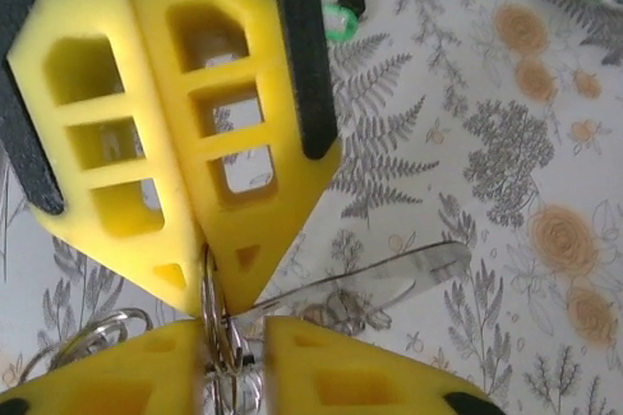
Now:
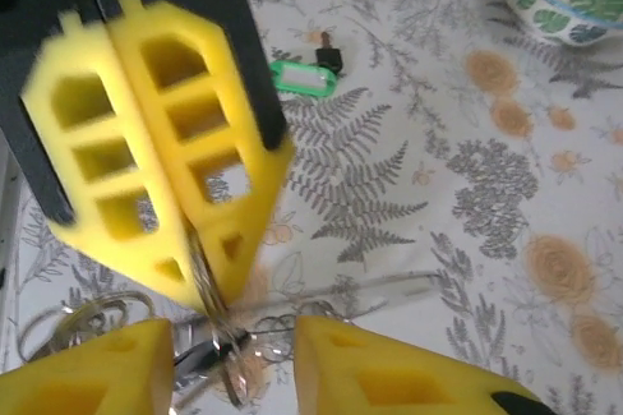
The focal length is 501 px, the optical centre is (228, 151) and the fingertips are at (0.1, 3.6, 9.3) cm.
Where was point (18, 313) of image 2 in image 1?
[6, 245]
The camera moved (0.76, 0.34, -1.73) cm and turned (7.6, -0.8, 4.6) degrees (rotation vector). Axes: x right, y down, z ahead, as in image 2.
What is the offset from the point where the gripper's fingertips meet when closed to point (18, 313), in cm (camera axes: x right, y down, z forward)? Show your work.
In image 1: (6, 245)
Lens distortion: small
Without the rotation = (6, 245) rotated by (-7.6, 0.8, -4.6) degrees = (17, 333)
Shift in y = 333 - 313 = 20 px
Pixels from centre = 333 - 151 = 182 px
Depth = (focal length * move down - pixels from centre * move ahead) / shift = (501 * 0.34 - 182 * (-1.73)) / 20 = (170.34 - (-314.86)) / 20 = 485.2 / 20 = 24.3 cm
Right of the camera ~ -10.3 cm
Down from the camera ~ 7.9 cm
Offset = (right, down, depth) - fingertips = (-10.3, 7.9, 24.3) - (0.1, 3.6, 9.3) = (-10.4, 4.3, 15.0) cm
Between the fingers? no
